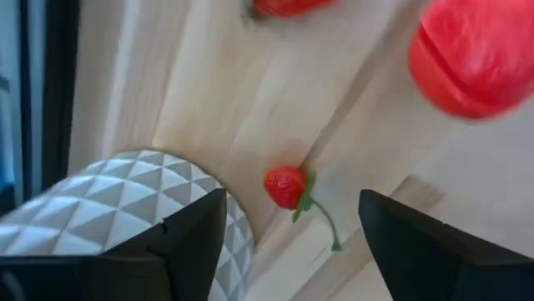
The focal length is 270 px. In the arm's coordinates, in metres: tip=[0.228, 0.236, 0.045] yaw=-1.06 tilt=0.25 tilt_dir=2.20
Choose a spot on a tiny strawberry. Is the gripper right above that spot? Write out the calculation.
Tiny strawberry: pixel (284, 186)
Where the gripper would land: (306, 162)
Gap right in the image ≈ -0.008 m
Gap up in the image ≈ -0.007 m
Image right, in the arm's axes = (cos(yaw), sin(yaw)) = (cos(-1.06), sin(-1.06)) = (0.489, -0.872)
Image up, in the arm's axes = (-sin(yaw), cos(yaw)) = (0.872, 0.489)
Move = gap right × image right + gap up × image up = -0.008 × (0.489, -0.872) + (-0.007) × (0.872, 0.489) = (-0.010, 0.004) m
Target = tip + move = (0.228, 0.236) + (-0.010, 0.004) = (0.218, 0.240) m
Length of the move = √((-0.010)² + 0.004²) = 0.011 m
Lined up (within 0.02 m)? 0.011 < 0.02, so yes
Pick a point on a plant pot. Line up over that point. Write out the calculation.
Plant pot: pixel (109, 208)
Where the gripper would land: (306, 162)
Gap right in the image ≈ -0.075 m
Gap up in the image ≈ -0.004 m
Image right, in the arm's axes = (cos(yaw), sin(yaw)) = (cos(-1.06), sin(-1.06)) = (0.489, -0.872)
Image up, in the arm's axes = (-sin(yaw), cos(yaw)) = (0.872, 0.489)
Move = gap right × image right + gap up × image up = -0.075 × (0.489, -0.872) + (-0.004) × (0.872, 0.489) = (-0.040, 0.063) m
Target = tip + move = (0.228, 0.236) + (-0.040, 0.063) = (0.188, 0.299) m
Length of the move = √((-0.040)² + 0.063²) = 0.075 m
Already lined up (within 0.02 m)? 0.075 ≥ 0.02, so no
